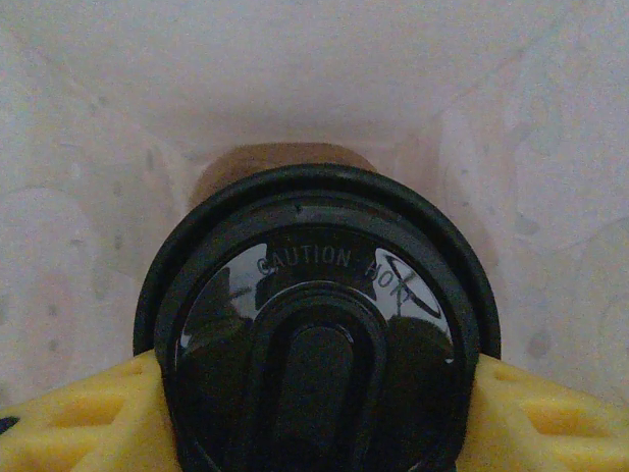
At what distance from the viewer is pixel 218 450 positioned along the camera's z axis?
80mm

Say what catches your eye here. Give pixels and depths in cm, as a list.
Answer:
- takeout coffee [319, 335]: 7.9 cm

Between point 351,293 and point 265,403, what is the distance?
28 millimetres

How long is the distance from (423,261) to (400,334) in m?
0.016

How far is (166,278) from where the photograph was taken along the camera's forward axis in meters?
0.090

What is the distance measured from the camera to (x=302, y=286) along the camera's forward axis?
0.265 ft

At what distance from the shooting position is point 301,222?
3.16 inches

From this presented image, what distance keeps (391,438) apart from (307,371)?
2.3 centimetres

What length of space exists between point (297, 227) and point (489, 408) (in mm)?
49

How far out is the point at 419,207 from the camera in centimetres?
8.9

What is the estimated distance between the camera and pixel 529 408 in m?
0.069

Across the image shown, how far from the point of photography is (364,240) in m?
0.081

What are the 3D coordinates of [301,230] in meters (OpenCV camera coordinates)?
(-0.003, -0.001, 0.081)

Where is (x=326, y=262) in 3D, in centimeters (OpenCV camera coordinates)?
(0.2, 0.5, 8.1)

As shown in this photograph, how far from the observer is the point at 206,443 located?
76 mm
